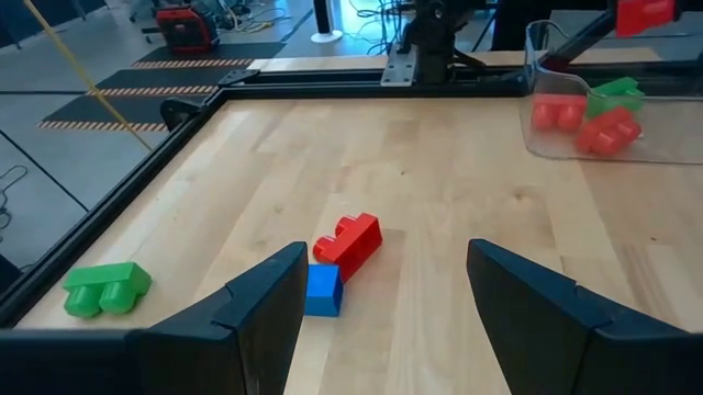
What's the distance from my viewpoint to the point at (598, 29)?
46.4 centimetres.
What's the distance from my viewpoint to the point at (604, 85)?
47.0 centimetres.
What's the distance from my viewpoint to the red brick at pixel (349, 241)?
32.0 centimetres.
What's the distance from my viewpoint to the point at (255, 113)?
59.3 centimetres.
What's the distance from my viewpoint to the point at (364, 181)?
43.2 centimetres.
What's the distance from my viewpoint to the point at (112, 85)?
324.4 centimetres.
